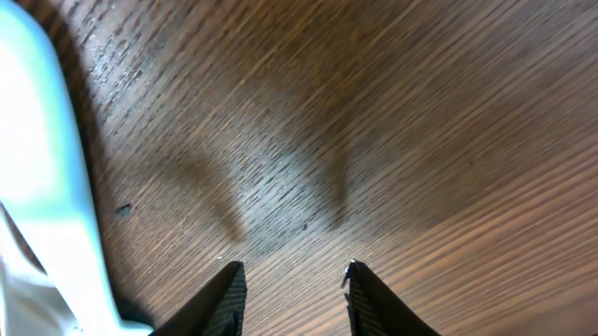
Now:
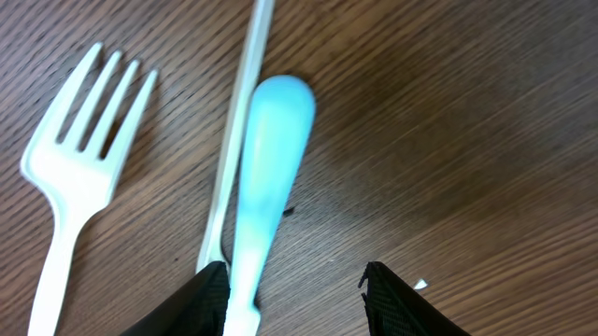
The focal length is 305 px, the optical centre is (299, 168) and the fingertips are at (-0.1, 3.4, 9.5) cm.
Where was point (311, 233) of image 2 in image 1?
[174, 229]
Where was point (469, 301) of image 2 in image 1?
[423, 271]
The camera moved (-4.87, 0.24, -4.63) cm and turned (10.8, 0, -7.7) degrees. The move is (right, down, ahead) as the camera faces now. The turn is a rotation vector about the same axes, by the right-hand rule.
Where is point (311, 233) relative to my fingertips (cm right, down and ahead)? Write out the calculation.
Same point in image 1: (174, 229)
Lens distortion: small
Without the rotation = (174, 229) rotated by (-10.8, 0, 7.7) degrees = (156, 273)
Shift in x = 156 − 311 = -155 px
Pixels from centre = 156 − 299 = -143 px
Depth = (focal length × move right − pixels from centre × move ahead) ÷ shift = (305 × (-4.87) − (-143) × (-4.63)) ÷ (-155) = (-1485.35 − 662.09) ÷ (-155) = -2147.44 ÷ (-155) = 13.9 cm
Right of the camera = (x − centre x) × depth ÷ focal length = (311 − 299) × 13.9 ÷ 305 = 0.5 cm
Down from the camera = (y − centre y) × depth ÷ focal length = (233 − 168) × 13.9 ÷ 305 = 3.0 cm
Offset = (right, down, depth) − fingertips = (0.5, 3.0, 13.9) − (-0.1, 3.4, 9.5) = (0.6, -0.4, 4.4) cm
If I closed now, would that point be between the fingertips? no
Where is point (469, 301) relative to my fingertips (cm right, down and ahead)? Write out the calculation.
Same point in image 1: (423, 271)
Lens distortion: small
Without the rotation = (423, 271) rotated by (-10.8, 0, 7.7) degrees = (414, 358)
Shift in y = 358 − 301 = 57 px
Pixels from centre = 358 − 168 = 190 px
Depth = (focal length × move down − pixels from centre × move ahead) ÷ shift = (305 × 0.24 − 190 × (-4.63)) ÷ 57 = (73.2 − (-879.7)) ÷ 57 = 952.9 ÷ 57 = 16.7 cm
Right of the camera ≈ 9.5 cm
Down from the camera ≈ 7.4 cm
Offset = (right, down, depth) − fingertips = (9.5, 7.4, 16.7) − (-0.1, 3.4, 9.5) = (9.6, 4.0, 7.2) cm
If I closed now, would that point be between the fingertips? no
